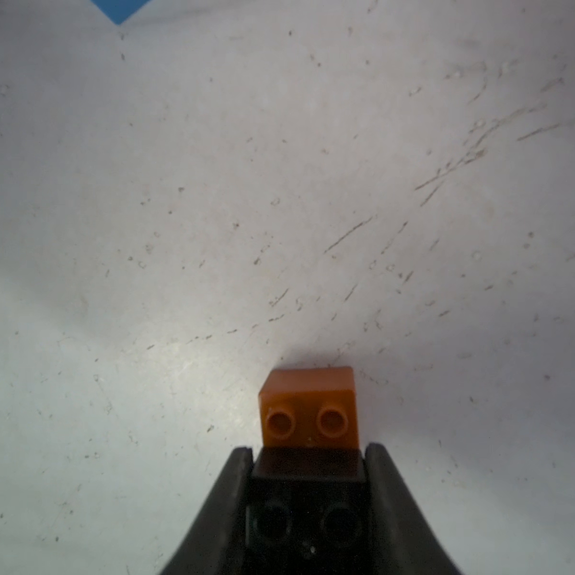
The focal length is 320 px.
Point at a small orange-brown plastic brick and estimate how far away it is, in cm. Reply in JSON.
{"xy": [305, 398], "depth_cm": 10.2}
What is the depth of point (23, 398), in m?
0.137
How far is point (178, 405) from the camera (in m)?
0.130
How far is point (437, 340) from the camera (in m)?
0.117
